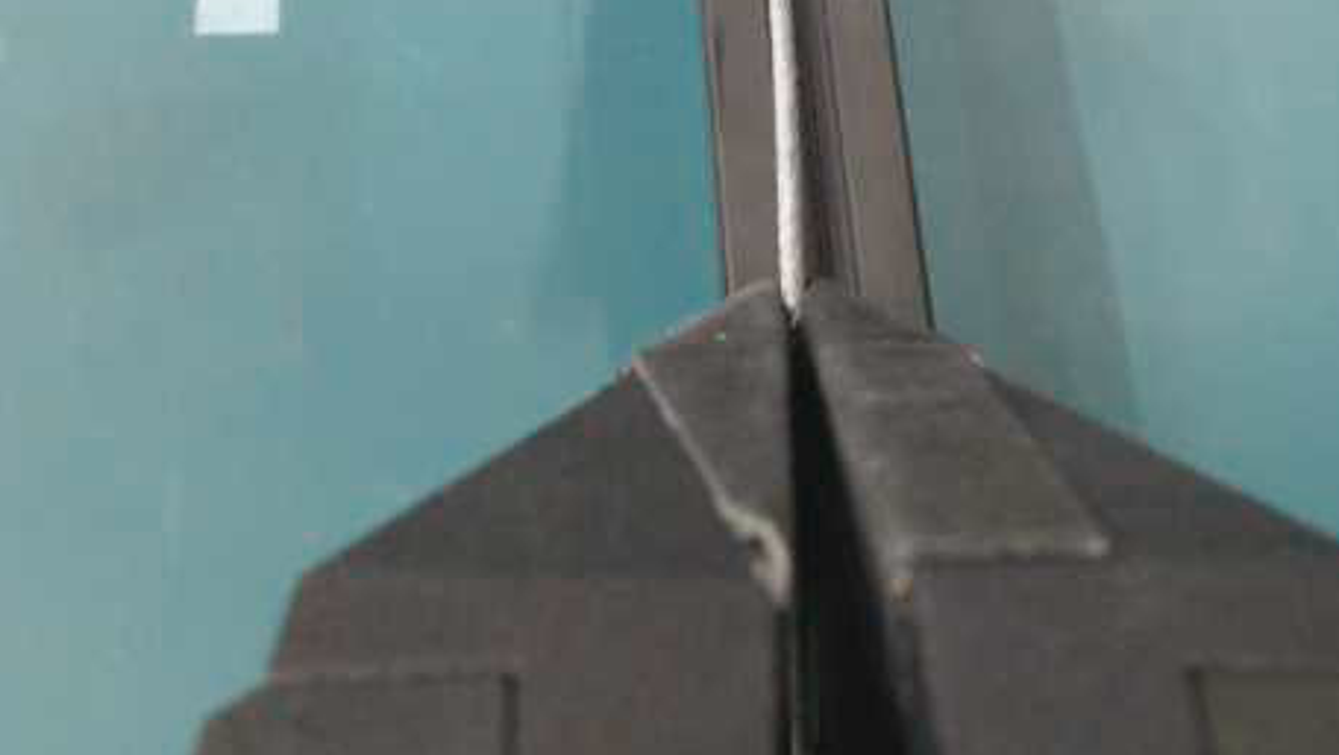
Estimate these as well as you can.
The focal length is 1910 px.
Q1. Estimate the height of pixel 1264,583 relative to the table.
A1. It's 13.2cm up.

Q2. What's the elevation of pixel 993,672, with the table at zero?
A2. It's 13.4cm up.

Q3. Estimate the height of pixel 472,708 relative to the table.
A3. It's 13.7cm up.

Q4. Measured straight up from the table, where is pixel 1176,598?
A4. Its height is 13.2cm.

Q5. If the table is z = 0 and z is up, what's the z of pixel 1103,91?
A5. Its height is 0.0cm.

